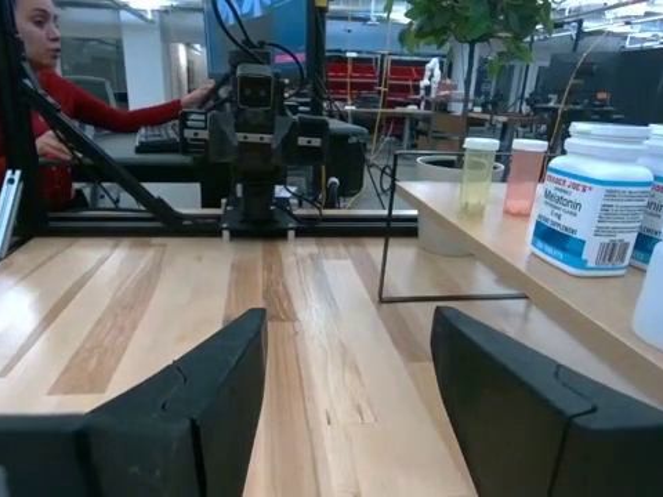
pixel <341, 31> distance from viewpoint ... 3973 millimeters
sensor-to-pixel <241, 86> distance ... 551 millimeters
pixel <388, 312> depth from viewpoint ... 523 millimeters
